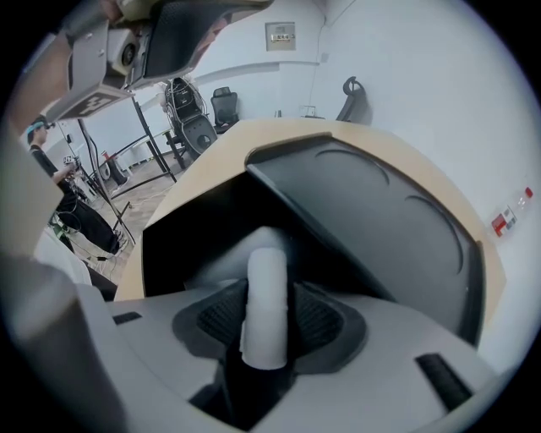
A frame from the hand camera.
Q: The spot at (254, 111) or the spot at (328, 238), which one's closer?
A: The spot at (328, 238)
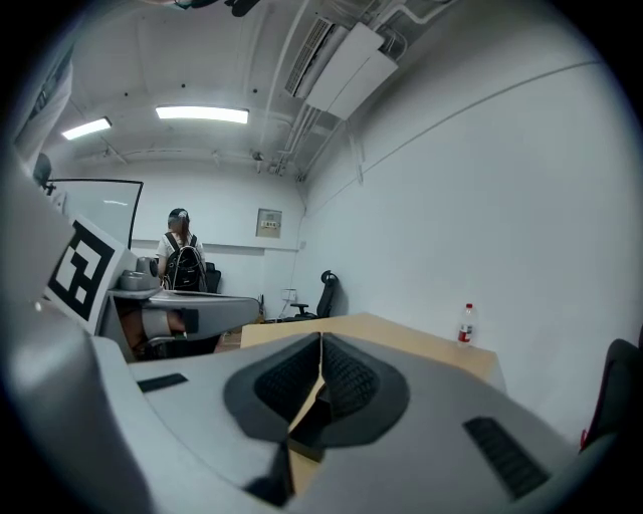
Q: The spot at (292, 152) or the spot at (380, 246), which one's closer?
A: The spot at (380, 246)
